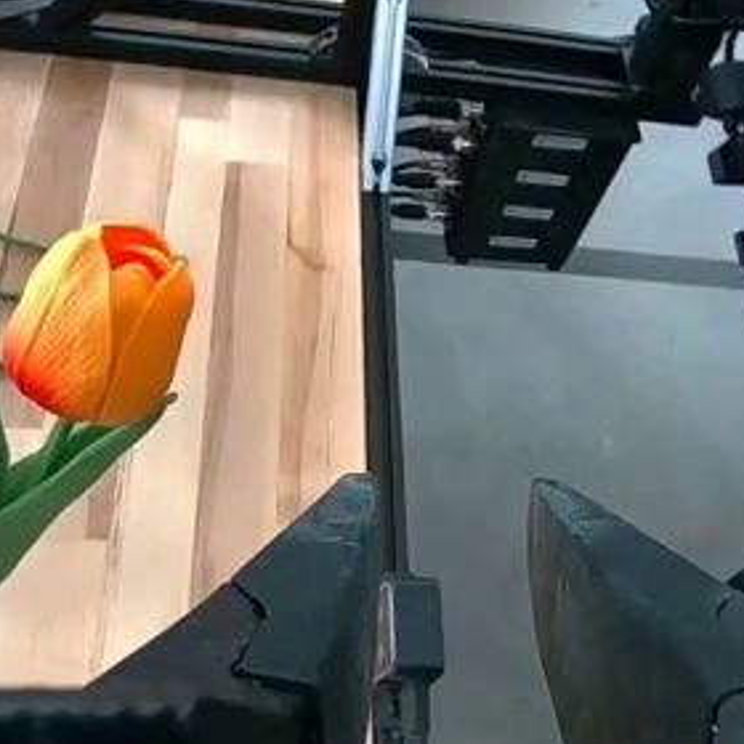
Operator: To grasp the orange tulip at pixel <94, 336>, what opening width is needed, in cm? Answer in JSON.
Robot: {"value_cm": 3.1}
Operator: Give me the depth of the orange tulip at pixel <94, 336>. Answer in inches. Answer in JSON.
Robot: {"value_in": 6.4}
